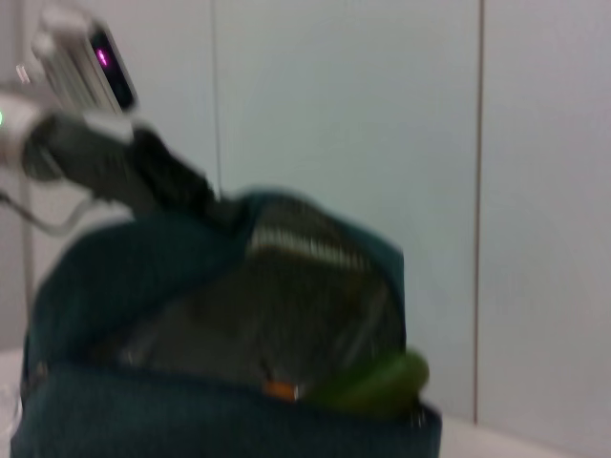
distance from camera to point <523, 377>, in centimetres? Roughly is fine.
45 cm.
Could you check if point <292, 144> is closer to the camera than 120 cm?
Yes.
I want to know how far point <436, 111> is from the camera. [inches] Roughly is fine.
19 in.
